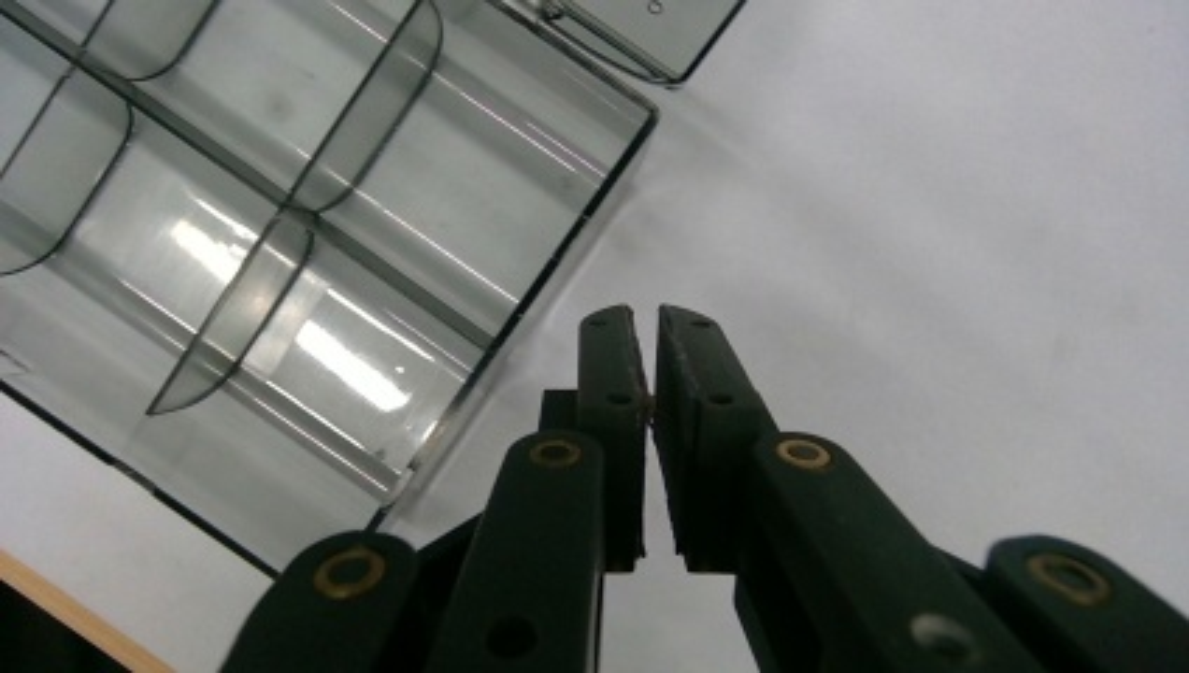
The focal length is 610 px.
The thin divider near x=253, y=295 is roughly 13 mm across.
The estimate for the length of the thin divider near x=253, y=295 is 64 mm.
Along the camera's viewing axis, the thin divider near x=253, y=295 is 165 mm out.
